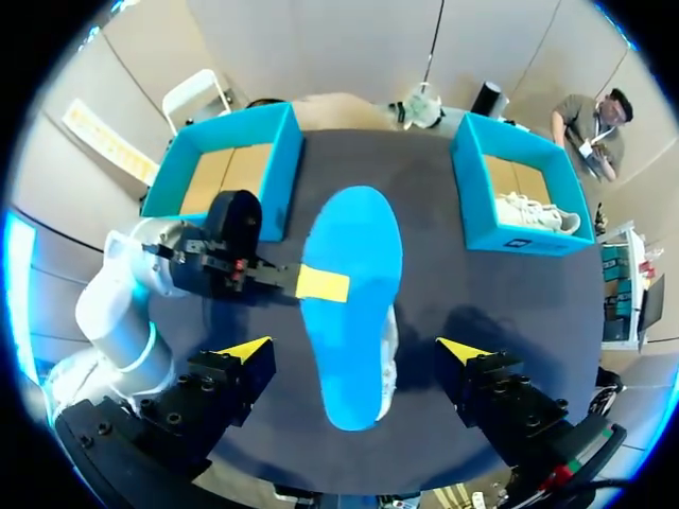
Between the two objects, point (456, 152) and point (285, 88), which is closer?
point (456, 152)

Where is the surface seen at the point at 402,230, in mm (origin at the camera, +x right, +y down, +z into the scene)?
(104, -65, 474)

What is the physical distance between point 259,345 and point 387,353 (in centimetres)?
24.9

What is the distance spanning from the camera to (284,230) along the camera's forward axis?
1.571ft

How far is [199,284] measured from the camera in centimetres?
16.4

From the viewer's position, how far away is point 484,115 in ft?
3.83

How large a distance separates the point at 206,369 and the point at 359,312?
0.447ft

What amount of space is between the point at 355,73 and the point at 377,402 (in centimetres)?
174.1

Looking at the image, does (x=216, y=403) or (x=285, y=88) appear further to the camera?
(x=285, y=88)

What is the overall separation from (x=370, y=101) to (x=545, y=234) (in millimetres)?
1658

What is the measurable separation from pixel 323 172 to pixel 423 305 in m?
0.39

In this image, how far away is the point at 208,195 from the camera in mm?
505

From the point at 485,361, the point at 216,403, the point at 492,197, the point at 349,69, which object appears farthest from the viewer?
the point at 349,69

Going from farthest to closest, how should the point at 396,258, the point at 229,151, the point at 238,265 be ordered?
the point at 229,151, the point at 396,258, the point at 238,265

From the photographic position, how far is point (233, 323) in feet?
1.42

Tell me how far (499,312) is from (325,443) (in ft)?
1.62

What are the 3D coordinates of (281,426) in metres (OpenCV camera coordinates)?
(-0.163, 0.371, 0.378)

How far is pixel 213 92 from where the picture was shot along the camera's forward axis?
40.97 inches

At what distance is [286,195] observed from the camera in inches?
18.58

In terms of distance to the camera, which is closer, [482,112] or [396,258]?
[396,258]

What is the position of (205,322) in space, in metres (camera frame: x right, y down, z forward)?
(-0.357, 0.149, 0.433)

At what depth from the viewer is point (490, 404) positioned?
0.185ft

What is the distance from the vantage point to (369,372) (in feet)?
0.62
